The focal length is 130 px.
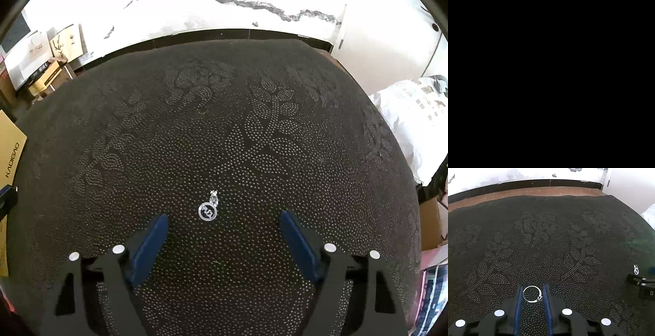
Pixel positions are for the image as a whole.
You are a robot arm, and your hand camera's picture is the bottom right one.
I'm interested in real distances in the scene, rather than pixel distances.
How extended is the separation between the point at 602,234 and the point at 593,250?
63 mm

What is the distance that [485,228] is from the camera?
0.799 feet

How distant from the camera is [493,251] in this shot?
0.209 meters

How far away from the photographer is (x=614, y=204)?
407mm

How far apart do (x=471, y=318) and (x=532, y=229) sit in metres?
0.200

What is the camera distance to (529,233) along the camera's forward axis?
250 mm

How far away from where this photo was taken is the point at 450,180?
912 millimetres

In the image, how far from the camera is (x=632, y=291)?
0.642ft

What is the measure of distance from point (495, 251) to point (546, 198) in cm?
22.8

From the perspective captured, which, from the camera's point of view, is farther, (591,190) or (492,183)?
(591,190)

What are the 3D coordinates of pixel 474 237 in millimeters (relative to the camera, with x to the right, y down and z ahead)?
(-157, -32, 226)

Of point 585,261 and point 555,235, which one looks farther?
point 555,235

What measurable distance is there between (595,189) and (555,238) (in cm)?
179.4

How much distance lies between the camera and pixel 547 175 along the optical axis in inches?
53.16

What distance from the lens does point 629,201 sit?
1.278 metres

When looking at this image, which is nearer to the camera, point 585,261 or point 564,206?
point 585,261

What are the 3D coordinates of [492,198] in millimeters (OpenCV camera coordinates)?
(-614, -586, 1180)
